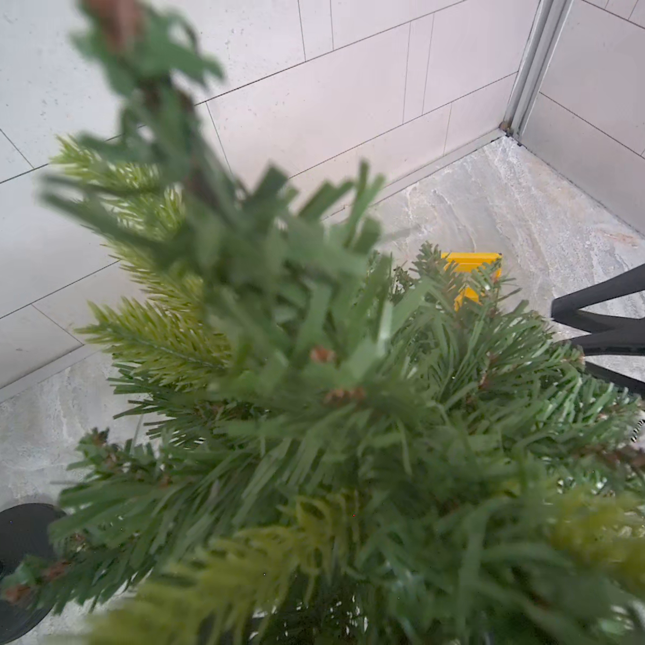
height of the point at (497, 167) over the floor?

Around 0.0 cm

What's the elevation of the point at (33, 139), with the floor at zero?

Around 19.3 cm

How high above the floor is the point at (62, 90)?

Around 22.0 cm

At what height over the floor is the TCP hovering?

Around 29.9 cm

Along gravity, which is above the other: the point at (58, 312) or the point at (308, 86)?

The point at (308, 86)

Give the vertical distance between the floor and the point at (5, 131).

Around 20.6 cm

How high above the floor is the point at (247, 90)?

Around 17.2 cm

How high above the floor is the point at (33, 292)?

Around 6.9 cm

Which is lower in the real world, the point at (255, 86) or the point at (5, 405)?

The point at (5, 405)

